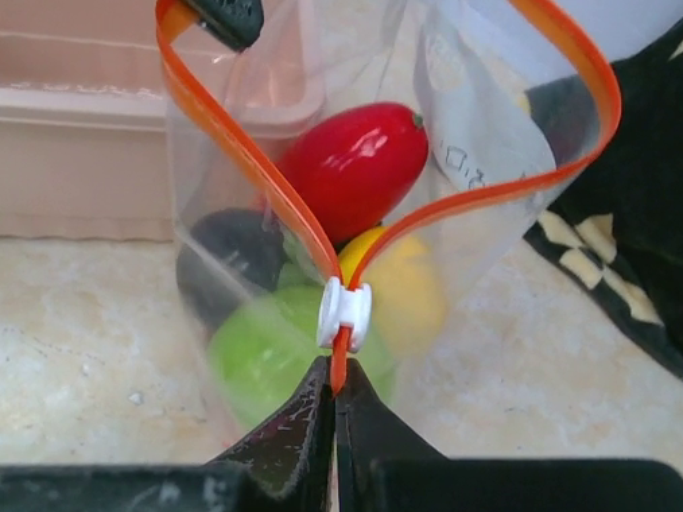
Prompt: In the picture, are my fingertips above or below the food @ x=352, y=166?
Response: below

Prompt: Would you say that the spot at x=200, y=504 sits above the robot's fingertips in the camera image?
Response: no

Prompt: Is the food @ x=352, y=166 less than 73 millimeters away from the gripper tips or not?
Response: no

